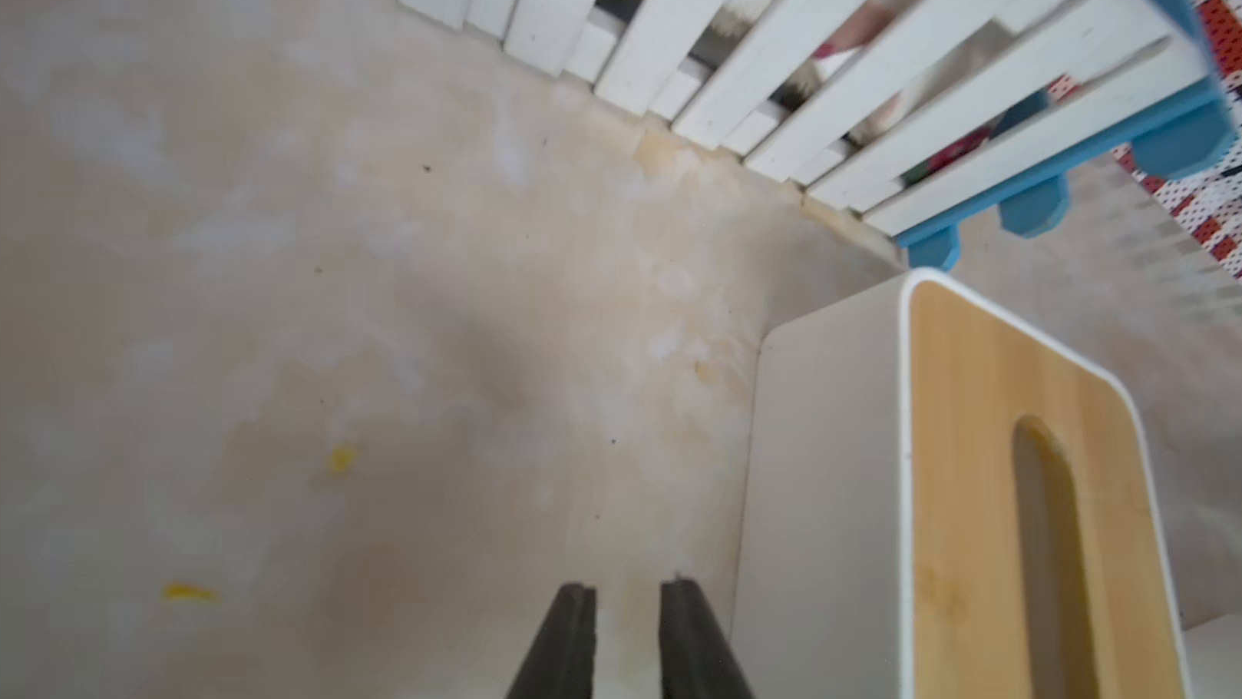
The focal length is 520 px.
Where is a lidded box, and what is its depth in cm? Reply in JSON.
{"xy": [995, 504], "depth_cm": 13.3}
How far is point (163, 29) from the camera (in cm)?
12.6
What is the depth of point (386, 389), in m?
0.128
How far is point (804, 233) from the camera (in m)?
0.213
